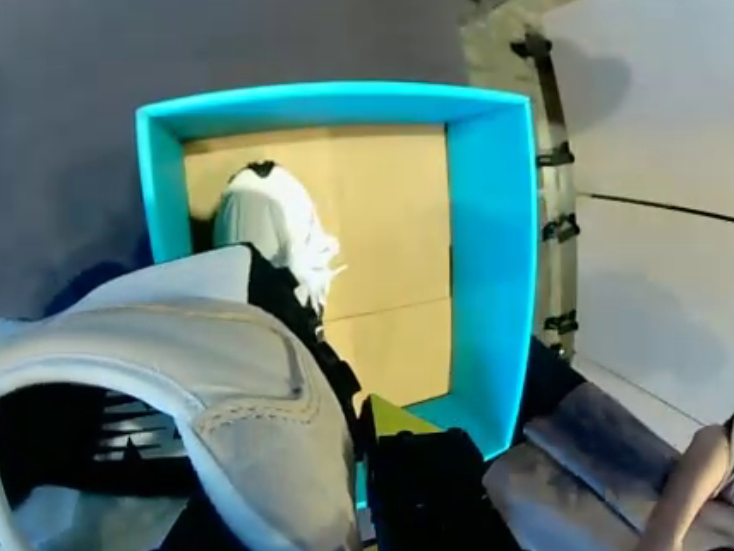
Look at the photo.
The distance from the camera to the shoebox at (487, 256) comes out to 36.2 centimetres.
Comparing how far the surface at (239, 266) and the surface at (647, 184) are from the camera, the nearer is the surface at (239, 266).
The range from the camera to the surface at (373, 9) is 32.8 centimetres.
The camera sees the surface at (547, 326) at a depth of 169.5 centimetres.
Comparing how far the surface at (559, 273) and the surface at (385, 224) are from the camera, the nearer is the surface at (385, 224).
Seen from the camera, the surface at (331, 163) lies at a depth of 35.6 centimetres.
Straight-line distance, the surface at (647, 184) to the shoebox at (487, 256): 117.5 centimetres.
